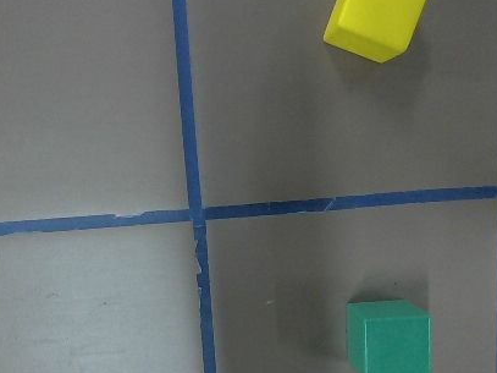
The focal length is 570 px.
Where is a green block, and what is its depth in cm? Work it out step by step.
Pixel: (388, 333)
Edges: (347, 342), (430, 342)
Apparent size = 430 − 347 = 83 px
True size ≈ 6.2 cm
Distance = focal length × true size / apparent size = 570 × 6.2 / 83 = 42.6 cm
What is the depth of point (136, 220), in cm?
43.8
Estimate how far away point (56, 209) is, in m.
0.435
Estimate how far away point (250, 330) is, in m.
0.456
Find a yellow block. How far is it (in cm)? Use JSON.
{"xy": [381, 1], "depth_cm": 36.9}
